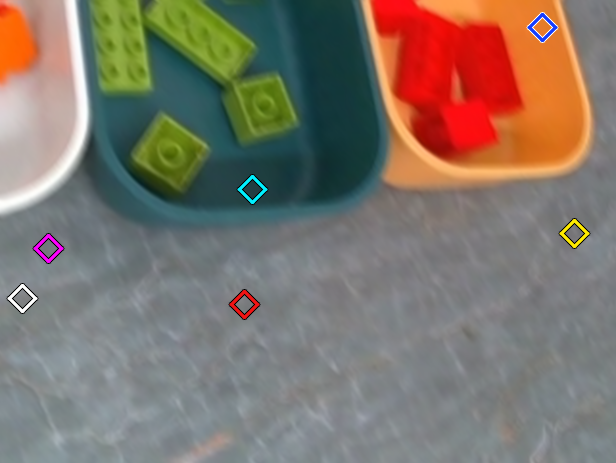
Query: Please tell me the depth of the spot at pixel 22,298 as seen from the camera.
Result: 0.367 m
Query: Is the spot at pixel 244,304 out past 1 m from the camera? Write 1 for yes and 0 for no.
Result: 0
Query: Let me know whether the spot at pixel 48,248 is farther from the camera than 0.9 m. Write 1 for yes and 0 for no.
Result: 0
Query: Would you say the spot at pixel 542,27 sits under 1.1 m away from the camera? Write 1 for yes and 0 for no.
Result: 1
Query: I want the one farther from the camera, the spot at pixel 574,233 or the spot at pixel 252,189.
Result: the spot at pixel 574,233
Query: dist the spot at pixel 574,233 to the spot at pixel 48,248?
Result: 0.373 m
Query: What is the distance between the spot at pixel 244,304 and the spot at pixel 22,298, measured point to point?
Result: 0.121 m
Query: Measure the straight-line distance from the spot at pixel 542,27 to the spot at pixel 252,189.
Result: 0.240 m
